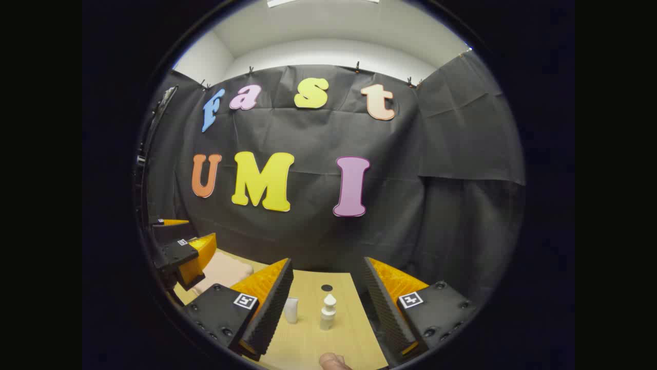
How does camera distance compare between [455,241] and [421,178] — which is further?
[421,178]

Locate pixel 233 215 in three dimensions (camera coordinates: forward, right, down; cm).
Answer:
(81.1, -51.9, 9.2)

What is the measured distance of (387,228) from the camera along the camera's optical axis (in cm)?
86.4

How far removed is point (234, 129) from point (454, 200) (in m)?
1.253

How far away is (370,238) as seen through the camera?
859mm

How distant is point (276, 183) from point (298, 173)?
11.9 centimetres

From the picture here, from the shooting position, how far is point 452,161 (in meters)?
0.651

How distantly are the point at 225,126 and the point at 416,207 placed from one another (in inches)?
48.79

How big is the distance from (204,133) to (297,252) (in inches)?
40.36

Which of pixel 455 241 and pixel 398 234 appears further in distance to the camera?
pixel 398 234

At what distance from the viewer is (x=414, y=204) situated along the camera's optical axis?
855mm

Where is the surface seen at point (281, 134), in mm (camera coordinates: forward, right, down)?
(770, -239, -374)

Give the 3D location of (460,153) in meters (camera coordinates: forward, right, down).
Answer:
(0.597, 0.636, -0.255)

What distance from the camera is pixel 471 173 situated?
0.546 metres

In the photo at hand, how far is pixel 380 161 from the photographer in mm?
796

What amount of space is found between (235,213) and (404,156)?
0.985m

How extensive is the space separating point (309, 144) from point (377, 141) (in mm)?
336

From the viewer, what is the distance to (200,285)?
0.446 m

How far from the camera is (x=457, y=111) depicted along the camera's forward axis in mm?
559

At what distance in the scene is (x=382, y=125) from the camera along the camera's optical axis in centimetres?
78.1
